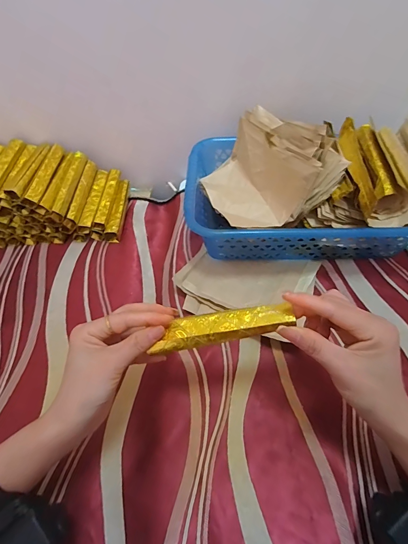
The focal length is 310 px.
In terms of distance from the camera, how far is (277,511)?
0.937 ft

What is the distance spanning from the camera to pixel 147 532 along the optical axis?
0.271 meters

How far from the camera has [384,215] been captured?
405 millimetres

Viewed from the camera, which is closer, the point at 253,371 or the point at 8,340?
the point at 253,371

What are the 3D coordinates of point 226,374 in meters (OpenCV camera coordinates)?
(0.026, 0.117, 0.355)

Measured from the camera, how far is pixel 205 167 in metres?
0.541

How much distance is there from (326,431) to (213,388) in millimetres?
123

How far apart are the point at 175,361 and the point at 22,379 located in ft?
0.616

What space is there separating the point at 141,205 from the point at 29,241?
0.648 feet

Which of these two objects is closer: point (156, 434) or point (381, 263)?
point (156, 434)

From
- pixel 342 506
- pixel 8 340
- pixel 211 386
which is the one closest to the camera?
pixel 342 506

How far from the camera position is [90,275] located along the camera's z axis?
1.548 feet

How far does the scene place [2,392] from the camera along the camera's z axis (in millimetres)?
364

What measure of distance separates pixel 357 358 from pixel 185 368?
191 millimetres

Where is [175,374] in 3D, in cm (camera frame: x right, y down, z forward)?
(-3.3, 11.7, 35.5)

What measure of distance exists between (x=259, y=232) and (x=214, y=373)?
0.585ft

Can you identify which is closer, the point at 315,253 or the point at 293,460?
the point at 293,460

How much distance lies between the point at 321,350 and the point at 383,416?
6.6 centimetres

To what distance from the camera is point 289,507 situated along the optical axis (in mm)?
284

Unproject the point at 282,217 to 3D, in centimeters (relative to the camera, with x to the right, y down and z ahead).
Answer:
(10.1, -7.1, 39.8)

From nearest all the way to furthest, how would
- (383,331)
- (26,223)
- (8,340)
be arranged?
(383,331) → (8,340) → (26,223)

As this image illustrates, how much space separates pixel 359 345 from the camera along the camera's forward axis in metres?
0.237

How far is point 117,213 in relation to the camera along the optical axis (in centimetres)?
52.2
